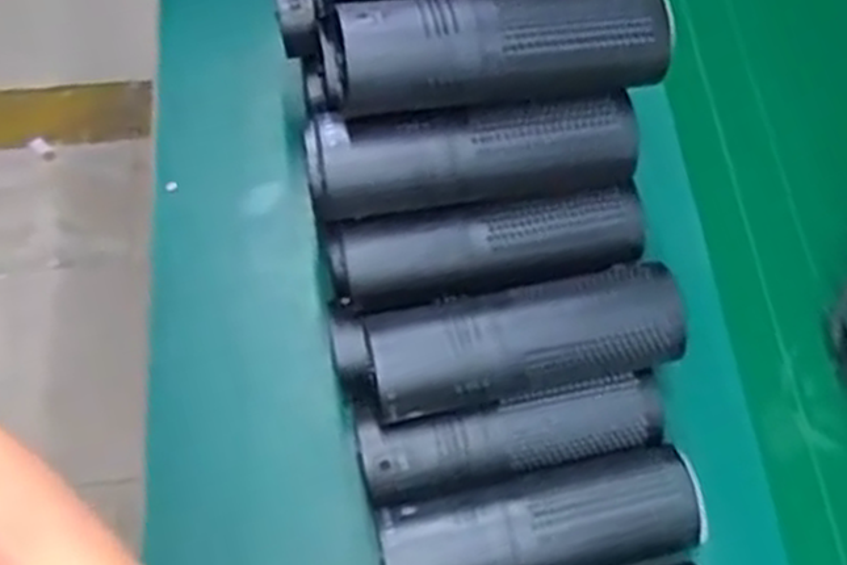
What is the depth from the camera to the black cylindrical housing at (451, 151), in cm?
54.7
